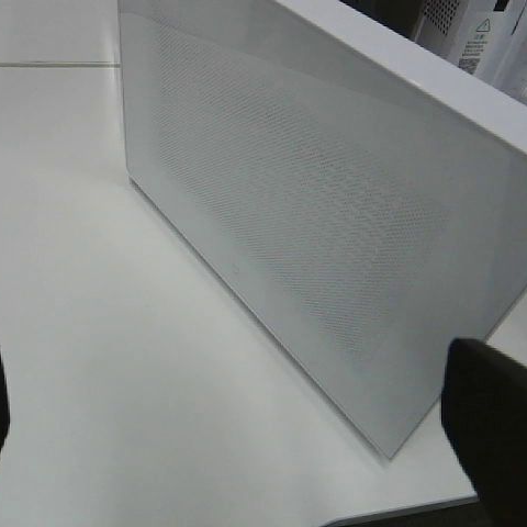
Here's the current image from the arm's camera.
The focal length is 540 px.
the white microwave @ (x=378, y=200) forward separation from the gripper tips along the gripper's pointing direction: 6.1 in.
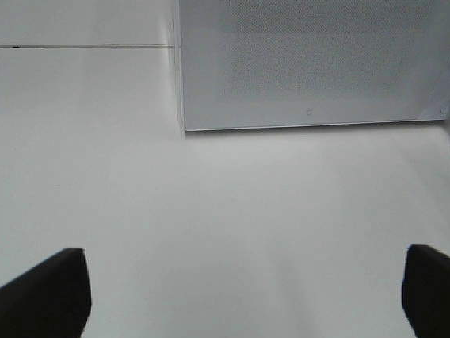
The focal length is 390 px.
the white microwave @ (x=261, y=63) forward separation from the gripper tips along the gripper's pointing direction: 14.2 in.
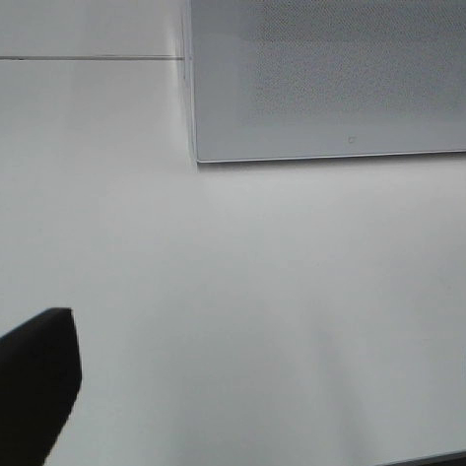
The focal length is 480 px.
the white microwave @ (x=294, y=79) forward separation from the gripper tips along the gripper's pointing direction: 14.2 in.
